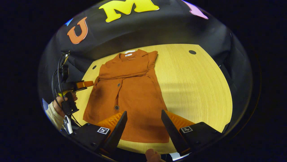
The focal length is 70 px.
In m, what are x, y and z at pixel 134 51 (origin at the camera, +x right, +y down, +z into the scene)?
(-0.075, -0.281, 0.521)

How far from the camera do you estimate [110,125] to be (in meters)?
0.09

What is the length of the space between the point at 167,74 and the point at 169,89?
0.09 metres

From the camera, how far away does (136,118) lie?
0.796ft

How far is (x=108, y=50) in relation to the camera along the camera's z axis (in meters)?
0.55

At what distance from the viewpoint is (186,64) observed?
0.34 meters

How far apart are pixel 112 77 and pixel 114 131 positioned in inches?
14.25

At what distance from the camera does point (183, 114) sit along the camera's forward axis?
0.698 feet

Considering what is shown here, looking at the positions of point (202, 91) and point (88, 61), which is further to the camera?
point (88, 61)

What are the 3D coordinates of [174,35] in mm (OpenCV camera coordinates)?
(230, -398, 395)

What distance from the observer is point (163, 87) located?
0.982ft

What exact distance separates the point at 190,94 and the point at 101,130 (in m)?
0.31

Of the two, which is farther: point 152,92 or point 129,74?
point 129,74

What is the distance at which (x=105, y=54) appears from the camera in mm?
606

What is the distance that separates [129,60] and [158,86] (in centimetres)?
27.8

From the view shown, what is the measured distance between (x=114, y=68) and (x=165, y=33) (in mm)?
453

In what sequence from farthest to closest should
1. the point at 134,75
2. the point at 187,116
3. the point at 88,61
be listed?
the point at 88,61 > the point at 134,75 > the point at 187,116

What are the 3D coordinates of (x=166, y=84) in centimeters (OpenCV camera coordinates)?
(9.7, 0.8, 30.4)

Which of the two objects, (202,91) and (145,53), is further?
(145,53)

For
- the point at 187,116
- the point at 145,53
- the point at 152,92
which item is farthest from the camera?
the point at 145,53

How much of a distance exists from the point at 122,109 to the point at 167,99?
7.48 inches

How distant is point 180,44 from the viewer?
46.1cm

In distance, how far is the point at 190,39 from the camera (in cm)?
39.3
